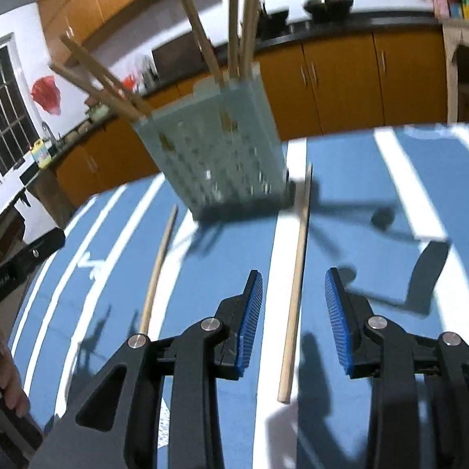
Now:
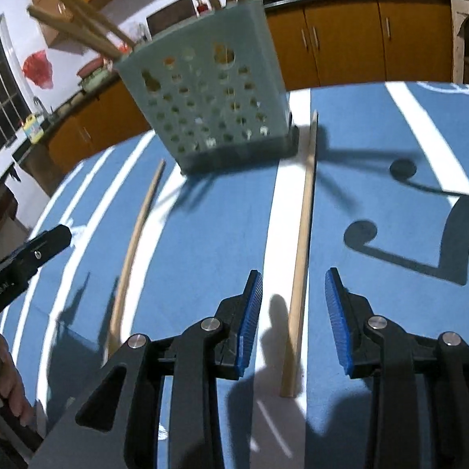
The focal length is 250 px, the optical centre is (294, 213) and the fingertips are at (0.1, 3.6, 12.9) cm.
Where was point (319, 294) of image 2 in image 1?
[312, 317]
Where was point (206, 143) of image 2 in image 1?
[215, 196]
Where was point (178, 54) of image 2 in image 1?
[189, 121]
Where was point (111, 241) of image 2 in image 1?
[130, 278]
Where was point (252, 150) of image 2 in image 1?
[255, 202]
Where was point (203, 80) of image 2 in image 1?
[212, 145]
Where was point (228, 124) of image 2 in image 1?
[234, 182]
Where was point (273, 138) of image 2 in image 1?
[272, 195]
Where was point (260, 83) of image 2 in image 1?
[259, 148]
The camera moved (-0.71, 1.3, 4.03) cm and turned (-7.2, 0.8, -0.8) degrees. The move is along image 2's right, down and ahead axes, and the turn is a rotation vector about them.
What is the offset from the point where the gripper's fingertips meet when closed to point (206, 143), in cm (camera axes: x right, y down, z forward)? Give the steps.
In image 1: (215, 196)
Lens distortion: too large to triangulate
Estimated depth: about 21.7 cm
Right of the camera: about -8.2 cm
Down from the camera: about -6.6 cm
From the fingertips = (right, down, depth) - fingertips = (-8.2, -6.6, 21.7) - (0.1, 3.6, 12.9) = (-8.3, -10.2, 8.8) cm
Between the fingers? no
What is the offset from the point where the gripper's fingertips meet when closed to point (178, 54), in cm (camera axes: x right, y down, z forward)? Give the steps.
In image 1: (189, 121)
Lens distortion: too large to triangulate
Estimated depth: about 14.3 cm
Right of the camera: about -8.6 cm
Down from the camera: about -11.9 cm
From the fingertips = (right, down, depth) - fingertips = (-8.6, -11.9, 14.3) - (0.1, 3.6, 12.9) = (-8.7, -15.5, 1.4) cm
Between the fingers? no
